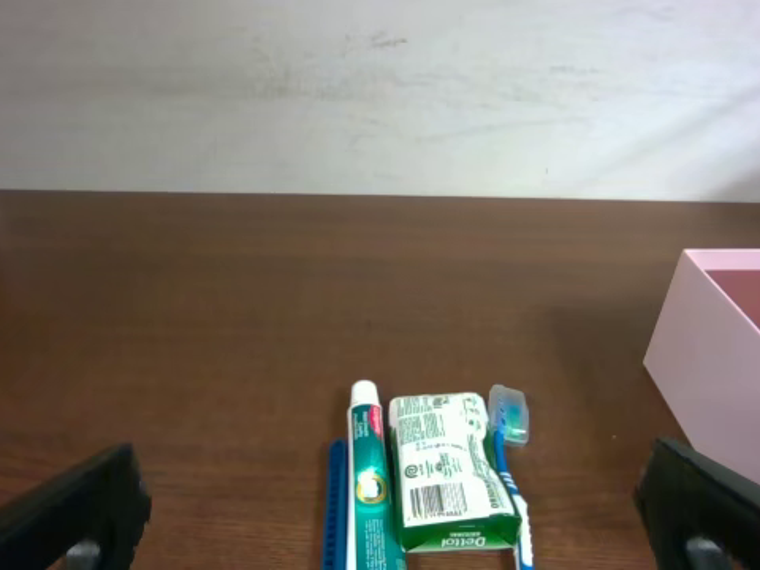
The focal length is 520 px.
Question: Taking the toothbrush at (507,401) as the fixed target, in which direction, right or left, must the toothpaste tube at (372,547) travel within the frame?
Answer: right

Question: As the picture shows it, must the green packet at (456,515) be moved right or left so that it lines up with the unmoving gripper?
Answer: left

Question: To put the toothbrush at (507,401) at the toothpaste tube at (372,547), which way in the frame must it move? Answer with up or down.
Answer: down

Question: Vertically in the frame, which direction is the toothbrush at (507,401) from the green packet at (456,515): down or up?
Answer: up

